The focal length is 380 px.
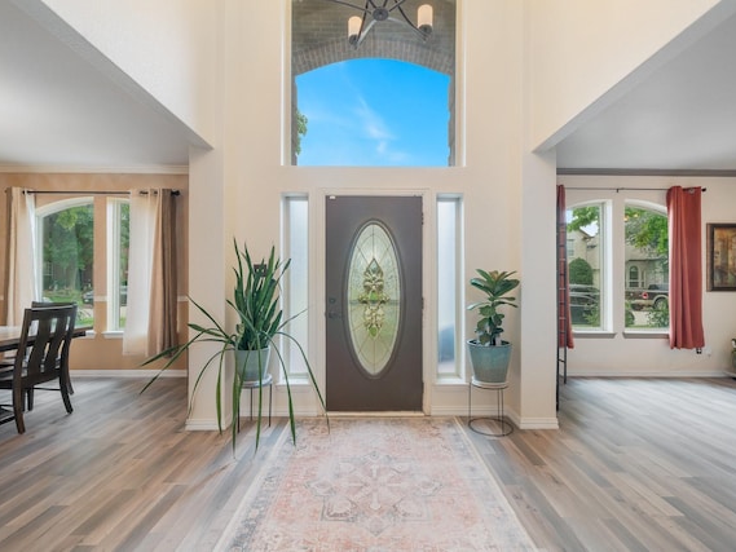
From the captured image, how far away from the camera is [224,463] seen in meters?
2.65

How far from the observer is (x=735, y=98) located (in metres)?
2.87

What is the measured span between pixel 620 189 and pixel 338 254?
3.77 metres

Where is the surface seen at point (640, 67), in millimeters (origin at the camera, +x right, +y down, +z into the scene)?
(1376, -1049, 1889)

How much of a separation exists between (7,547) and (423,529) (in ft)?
6.53

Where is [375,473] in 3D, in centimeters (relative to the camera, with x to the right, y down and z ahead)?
(5, 128, 248)

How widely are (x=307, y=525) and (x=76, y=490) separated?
57.6 inches

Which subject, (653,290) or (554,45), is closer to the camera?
(554,45)

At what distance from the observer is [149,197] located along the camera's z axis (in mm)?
4735

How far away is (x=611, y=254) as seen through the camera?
4809 mm

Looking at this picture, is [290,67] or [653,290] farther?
[653,290]

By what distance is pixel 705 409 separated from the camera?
3592 millimetres

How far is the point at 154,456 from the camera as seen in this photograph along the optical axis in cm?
275

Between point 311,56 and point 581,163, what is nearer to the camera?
point 311,56

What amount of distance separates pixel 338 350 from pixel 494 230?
1795mm

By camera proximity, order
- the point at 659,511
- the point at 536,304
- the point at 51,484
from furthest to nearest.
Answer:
the point at 536,304, the point at 51,484, the point at 659,511

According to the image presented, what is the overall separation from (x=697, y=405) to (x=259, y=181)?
4755 mm

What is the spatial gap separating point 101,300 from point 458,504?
15.9 feet

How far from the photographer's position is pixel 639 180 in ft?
15.5

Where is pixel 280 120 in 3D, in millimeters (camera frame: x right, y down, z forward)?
(-785, -1394, 3477)

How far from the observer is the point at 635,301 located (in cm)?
484

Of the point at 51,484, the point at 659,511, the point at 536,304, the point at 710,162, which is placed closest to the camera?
the point at 659,511

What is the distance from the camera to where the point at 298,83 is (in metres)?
3.70
